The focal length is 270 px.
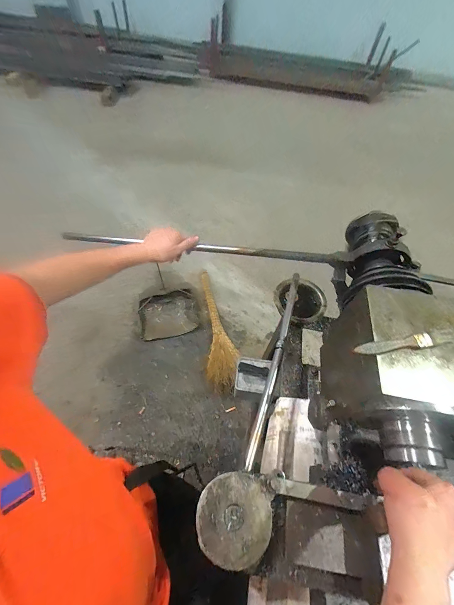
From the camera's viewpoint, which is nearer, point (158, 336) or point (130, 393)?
point (130, 393)

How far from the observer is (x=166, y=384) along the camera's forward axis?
4.419 feet

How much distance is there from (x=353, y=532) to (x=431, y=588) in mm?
150

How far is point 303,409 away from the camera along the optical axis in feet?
1.932

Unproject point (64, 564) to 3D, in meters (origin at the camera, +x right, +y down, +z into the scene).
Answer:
(-0.129, 0.208, 0.211)

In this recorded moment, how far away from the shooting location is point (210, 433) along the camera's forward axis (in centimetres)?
124.4

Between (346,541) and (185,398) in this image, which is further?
(185,398)

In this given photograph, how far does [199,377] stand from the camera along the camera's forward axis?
1359mm

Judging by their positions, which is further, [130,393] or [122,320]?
[122,320]

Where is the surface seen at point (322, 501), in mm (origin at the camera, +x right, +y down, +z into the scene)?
(132, 274, 367)

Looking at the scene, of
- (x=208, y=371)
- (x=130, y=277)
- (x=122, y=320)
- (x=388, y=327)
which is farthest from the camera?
(x=130, y=277)

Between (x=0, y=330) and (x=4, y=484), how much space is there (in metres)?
0.143

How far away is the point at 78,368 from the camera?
52.23 inches

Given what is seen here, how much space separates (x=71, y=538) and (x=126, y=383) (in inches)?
46.57

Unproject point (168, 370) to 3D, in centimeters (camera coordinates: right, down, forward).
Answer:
(-30.8, 35.6, 139.1)

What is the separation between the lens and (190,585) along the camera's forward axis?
18.81 inches

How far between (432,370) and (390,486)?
155 mm

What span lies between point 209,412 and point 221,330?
0.425 m

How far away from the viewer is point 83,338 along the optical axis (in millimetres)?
1411

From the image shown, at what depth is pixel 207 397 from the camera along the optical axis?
131.0cm

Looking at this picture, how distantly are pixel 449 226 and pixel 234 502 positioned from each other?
1.925 metres

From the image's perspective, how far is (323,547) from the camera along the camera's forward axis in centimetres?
35.5

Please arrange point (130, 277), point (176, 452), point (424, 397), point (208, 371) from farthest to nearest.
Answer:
1. point (130, 277)
2. point (208, 371)
3. point (176, 452)
4. point (424, 397)
